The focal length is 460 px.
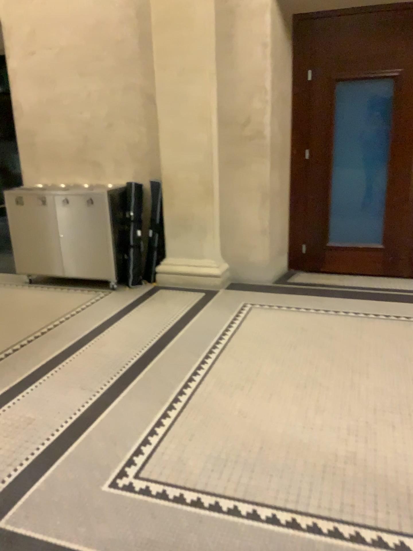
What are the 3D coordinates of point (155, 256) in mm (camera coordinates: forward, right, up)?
(4906, -540, 142)

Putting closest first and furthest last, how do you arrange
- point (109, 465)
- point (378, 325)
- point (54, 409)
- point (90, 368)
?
point (109, 465)
point (54, 409)
point (90, 368)
point (378, 325)

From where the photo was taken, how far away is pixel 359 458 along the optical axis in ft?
7.04

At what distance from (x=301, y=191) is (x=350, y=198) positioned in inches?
20.0

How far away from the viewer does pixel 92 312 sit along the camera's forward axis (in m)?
4.11

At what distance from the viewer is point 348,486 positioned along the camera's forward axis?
1977 mm

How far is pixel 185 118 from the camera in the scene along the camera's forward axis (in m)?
4.36

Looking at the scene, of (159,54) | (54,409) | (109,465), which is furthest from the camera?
(159,54)

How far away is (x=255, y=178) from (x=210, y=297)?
1239 millimetres

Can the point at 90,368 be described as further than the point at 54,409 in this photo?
Yes

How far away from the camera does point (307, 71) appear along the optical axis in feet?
15.0

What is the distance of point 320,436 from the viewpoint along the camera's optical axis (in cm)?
231

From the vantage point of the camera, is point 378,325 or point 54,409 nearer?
point 54,409

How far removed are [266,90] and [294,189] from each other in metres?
1.08

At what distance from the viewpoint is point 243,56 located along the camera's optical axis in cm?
419

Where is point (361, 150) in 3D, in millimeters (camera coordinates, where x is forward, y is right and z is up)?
(4617, 1560, 1189)

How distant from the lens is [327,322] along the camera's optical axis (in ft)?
12.2

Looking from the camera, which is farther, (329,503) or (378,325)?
(378,325)

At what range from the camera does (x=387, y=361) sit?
10.00 feet

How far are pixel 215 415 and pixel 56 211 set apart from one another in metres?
2.96

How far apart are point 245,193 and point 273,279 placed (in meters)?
0.94

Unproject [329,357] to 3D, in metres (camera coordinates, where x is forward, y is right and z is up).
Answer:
(3.13, 0.84, -0.60)

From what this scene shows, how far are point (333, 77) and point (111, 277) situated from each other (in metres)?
2.97
